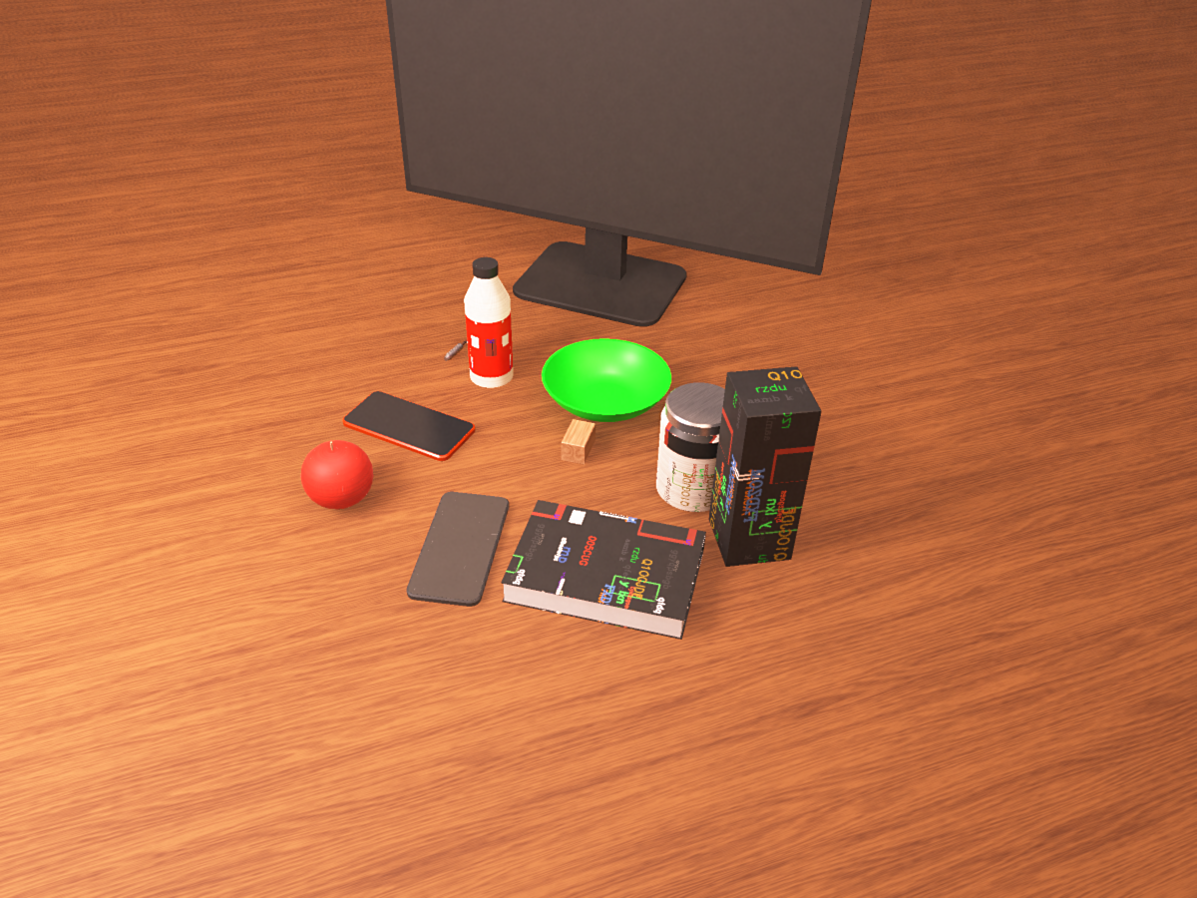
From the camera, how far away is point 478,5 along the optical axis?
127.1cm

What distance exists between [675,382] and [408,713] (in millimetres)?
569

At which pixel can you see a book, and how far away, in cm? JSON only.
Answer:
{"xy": [605, 569], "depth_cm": 99.0}

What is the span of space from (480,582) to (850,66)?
2.338 feet

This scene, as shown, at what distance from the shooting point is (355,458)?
1058mm

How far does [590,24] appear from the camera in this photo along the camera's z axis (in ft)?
4.04

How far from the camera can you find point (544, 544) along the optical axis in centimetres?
101.5

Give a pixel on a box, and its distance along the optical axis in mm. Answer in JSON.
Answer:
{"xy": [762, 464], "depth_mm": 949}

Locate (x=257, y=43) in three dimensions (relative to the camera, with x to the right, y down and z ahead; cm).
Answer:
(-75.3, -89.6, 222.8)

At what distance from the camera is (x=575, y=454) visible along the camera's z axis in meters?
1.15

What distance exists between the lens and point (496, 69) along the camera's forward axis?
131.4 centimetres

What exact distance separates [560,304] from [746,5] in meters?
0.45

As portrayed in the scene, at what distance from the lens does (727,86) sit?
1214 millimetres

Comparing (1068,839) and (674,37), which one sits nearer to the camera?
(1068,839)

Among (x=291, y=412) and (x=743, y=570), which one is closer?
(x=743, y=570)

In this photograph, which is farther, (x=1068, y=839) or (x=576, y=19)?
(x=576, y=19)

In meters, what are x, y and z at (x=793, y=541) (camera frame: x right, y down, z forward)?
(0.198, 0.094, 1.025)

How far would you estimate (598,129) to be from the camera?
1311mm

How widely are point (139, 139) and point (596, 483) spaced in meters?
1.23
